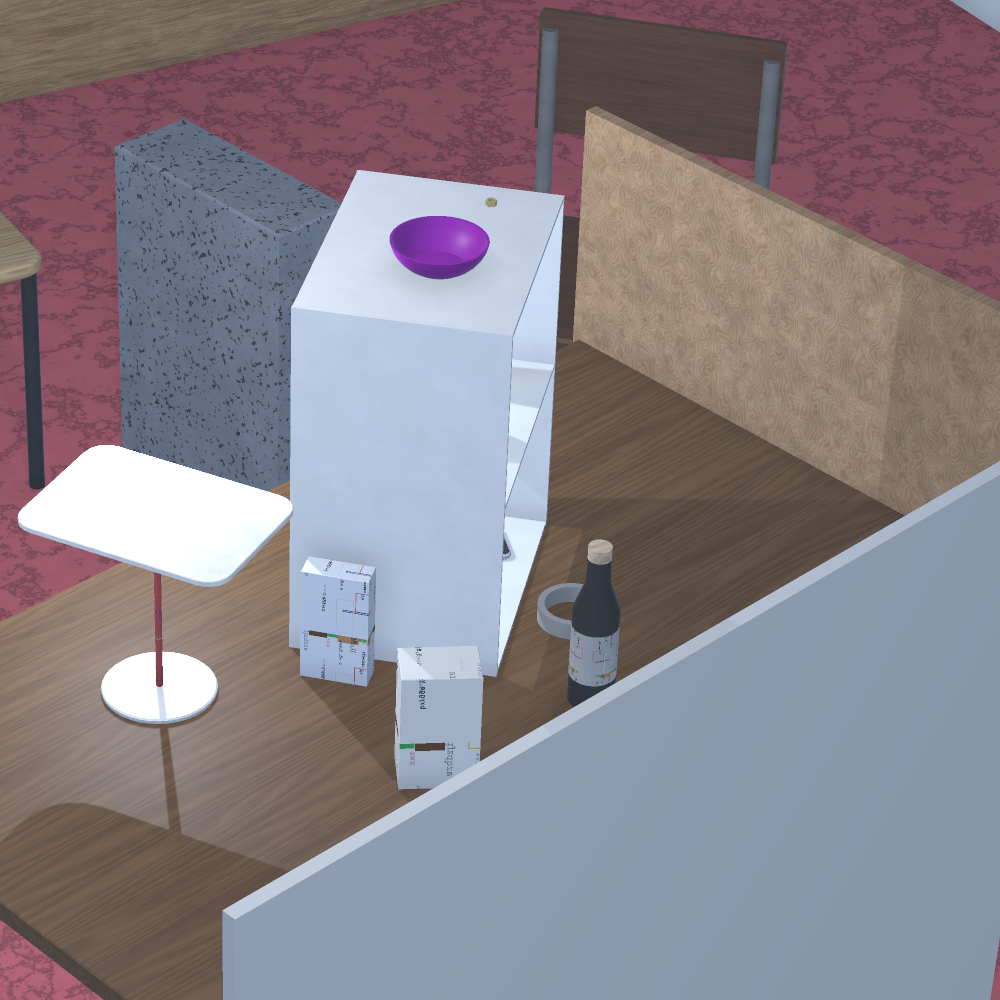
Estimate how far from the lens the bottle near (594,629) is. (in feet)
Approx. 14.2 ft.
How far away does the box near (437,714) sit from the point where this was shot (feet)?
Approx. 13.8 ft.
In this picture, how far from the camera is the bowl near (439,246) (feet)?
Approx. 14.2 ft.
Where along the depth axis is the spot at pixel (845,567), counting from the camera (feet)?
Approx. 14.0 ft.
